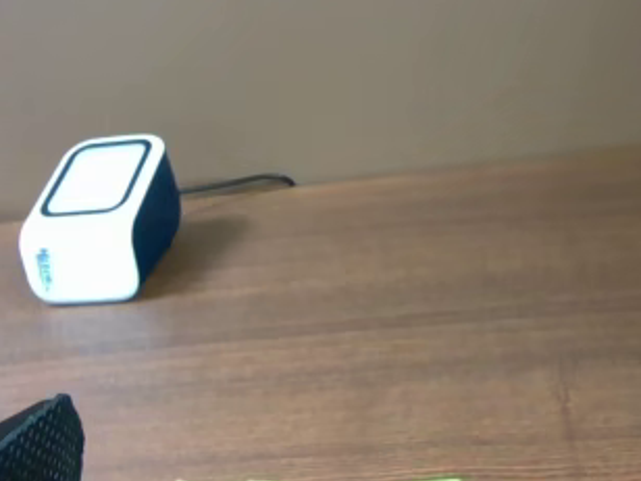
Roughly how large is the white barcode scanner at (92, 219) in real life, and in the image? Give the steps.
Actual size ≈ 10.8 cm
Edges: (28, 219), (177, 219)
Size in the image = 177 - 28 = 149 px
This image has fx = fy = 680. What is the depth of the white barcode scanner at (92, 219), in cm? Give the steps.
Depth = focal length × actual size / size in the image = 680 × 10.8 / 149 = 49.3 cm
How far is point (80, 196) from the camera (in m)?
0.505
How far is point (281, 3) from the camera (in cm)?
57.6
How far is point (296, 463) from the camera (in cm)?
33.3
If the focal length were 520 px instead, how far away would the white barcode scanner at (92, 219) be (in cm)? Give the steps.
Depth = focal length × actual size / size in the image = 520 × 10.8 / 149 = 37.7 cm
